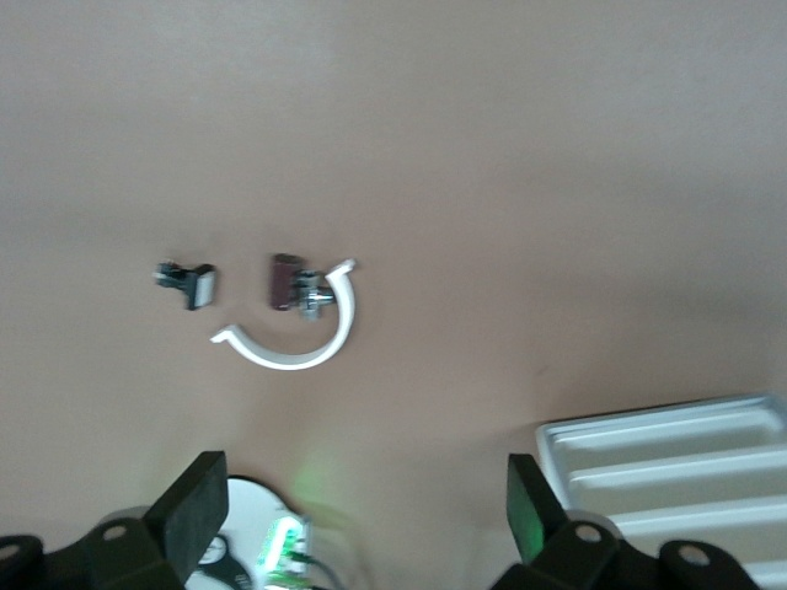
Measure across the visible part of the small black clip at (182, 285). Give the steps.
Physical size ≈ 6.6 cm
Edges: (156, 283), (214, 288)
Apparent size = √((214 - 156)² + (288 - 283)²) = 58 px
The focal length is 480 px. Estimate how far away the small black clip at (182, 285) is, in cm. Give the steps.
Distance = focal length · physical size / apparent size = 480 · 6.6 / 58 = 54.6 cm
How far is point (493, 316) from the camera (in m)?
0.562
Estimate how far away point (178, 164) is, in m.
0.516
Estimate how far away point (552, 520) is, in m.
0.115
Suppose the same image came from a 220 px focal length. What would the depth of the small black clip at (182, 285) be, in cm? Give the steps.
Distance = focal length · physical size / apparent size = 220 · 6.6 / 58 = 25.0 cm
